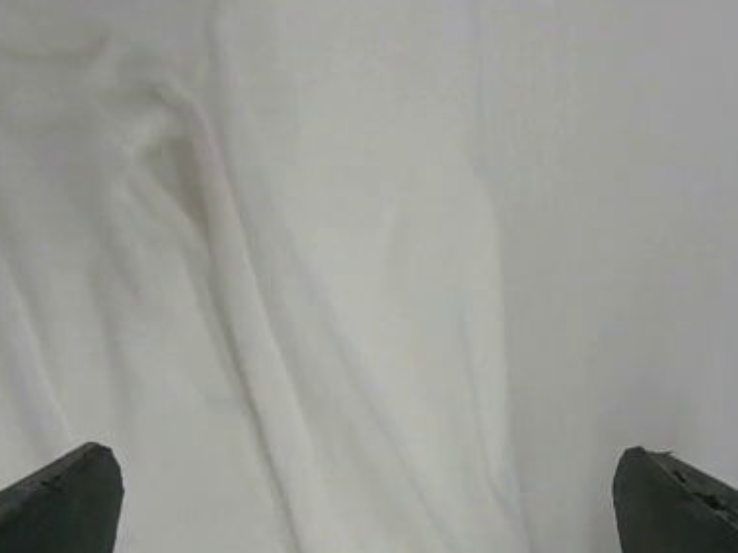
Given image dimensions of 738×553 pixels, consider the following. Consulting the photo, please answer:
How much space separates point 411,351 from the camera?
29.3 cm

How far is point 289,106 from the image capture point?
9.31 inches

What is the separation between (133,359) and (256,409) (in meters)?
0.046

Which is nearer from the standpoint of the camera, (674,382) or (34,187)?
(34,187)

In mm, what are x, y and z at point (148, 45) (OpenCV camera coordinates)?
(-53, -55, 210)

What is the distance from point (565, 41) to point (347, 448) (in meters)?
0.156

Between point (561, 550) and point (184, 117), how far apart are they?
11.06 inches

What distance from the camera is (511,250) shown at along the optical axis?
0.995ft

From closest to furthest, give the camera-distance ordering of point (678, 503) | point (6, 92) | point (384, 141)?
point (678, 503) < point (6, 92) < point (384, 141)

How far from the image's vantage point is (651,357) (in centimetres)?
37.8

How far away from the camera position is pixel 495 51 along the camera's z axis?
0.884 ft

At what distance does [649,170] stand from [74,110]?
8.64 inches

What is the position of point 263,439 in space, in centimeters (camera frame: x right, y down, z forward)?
(-3.4, 5.3, 26.9)

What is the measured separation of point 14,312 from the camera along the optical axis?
0.213 meters

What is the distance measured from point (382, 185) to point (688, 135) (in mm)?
147

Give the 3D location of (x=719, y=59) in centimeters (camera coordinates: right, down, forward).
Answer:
(13.7, -8.4, 33.2)

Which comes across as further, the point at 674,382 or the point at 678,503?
the point at 674,382

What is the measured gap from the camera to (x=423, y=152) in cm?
26.7

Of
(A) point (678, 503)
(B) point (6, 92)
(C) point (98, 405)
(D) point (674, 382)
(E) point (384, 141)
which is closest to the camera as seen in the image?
(A) point (678, 503)

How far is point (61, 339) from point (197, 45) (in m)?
0.083

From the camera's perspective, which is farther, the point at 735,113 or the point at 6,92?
the point at 735,113

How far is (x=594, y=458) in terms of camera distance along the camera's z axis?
1.253ft

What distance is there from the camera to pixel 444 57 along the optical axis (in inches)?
10.22
